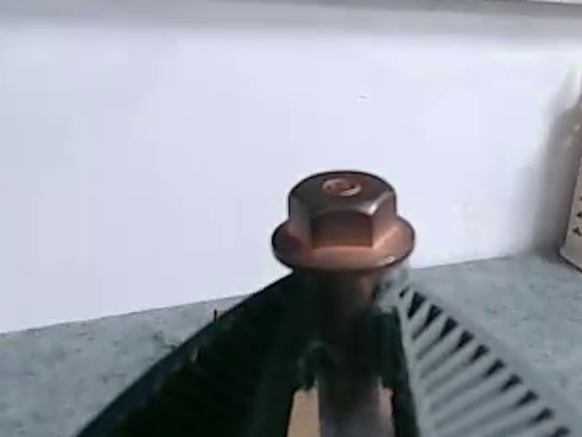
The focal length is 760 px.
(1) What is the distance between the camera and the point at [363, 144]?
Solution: 59.0 centimeters
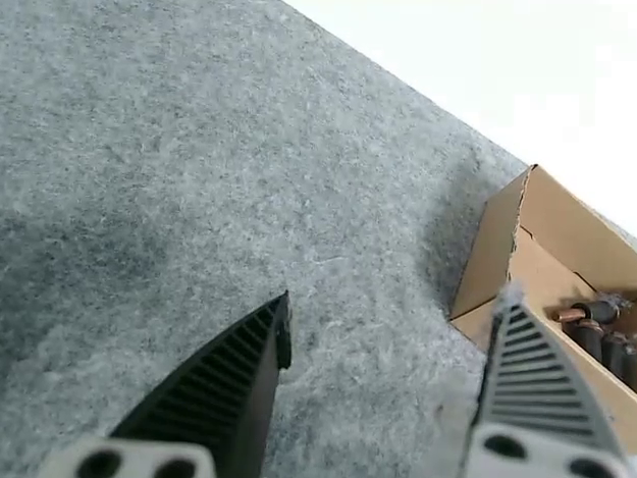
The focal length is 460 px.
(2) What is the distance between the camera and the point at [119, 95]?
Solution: 26.9 centimeters
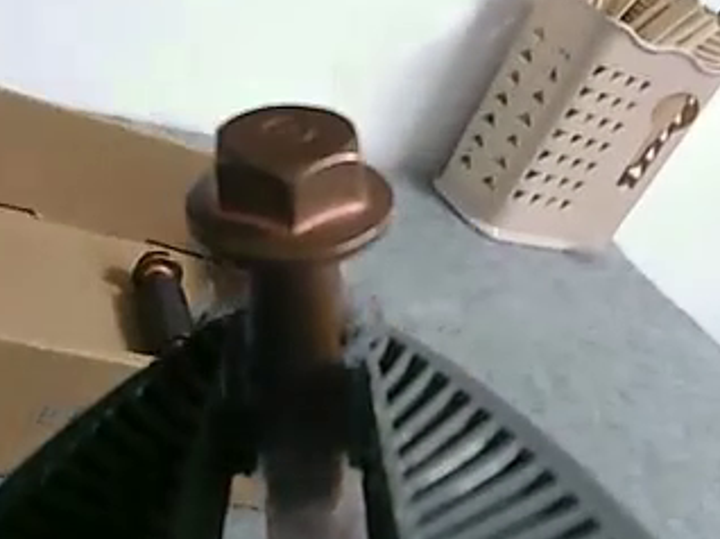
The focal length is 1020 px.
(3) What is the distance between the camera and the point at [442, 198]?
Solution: 69.5 centimeters
